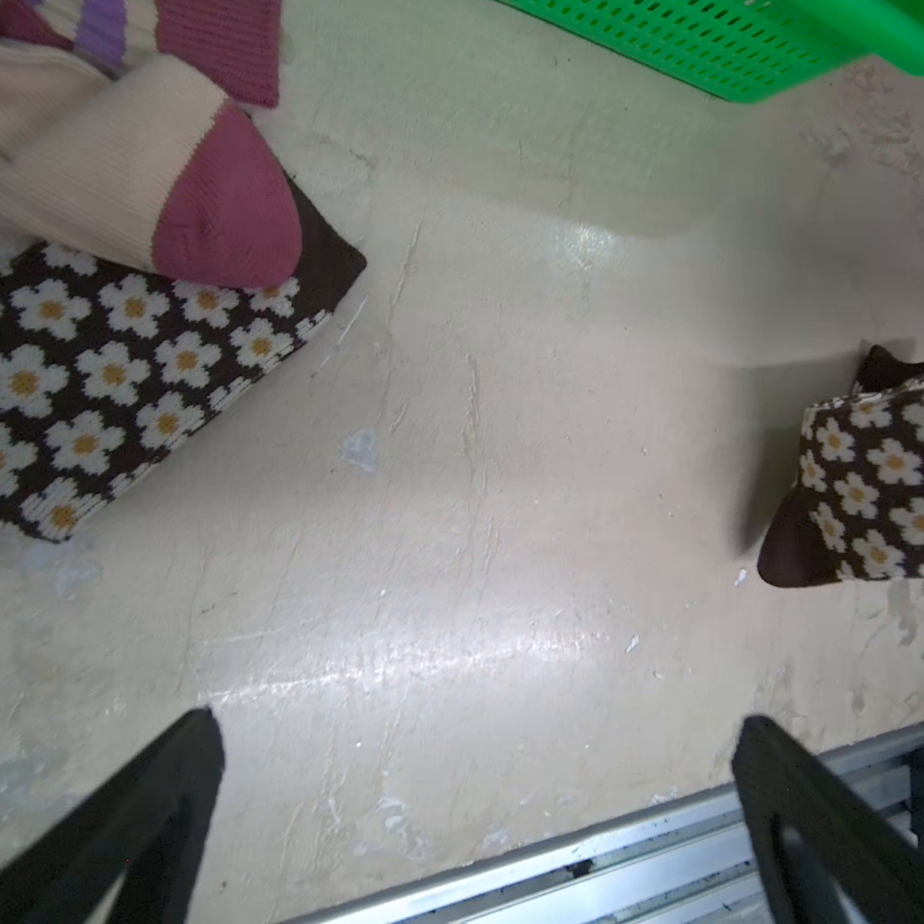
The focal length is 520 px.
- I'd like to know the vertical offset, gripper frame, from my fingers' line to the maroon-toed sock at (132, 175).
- up: 8.6 centimetres
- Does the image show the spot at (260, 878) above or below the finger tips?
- below
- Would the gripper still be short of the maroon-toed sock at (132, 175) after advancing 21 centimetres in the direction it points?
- no
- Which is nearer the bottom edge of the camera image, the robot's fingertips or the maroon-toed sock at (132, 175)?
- the robot's fingertips
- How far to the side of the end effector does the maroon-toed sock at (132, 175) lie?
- left: 11.3 centimetres
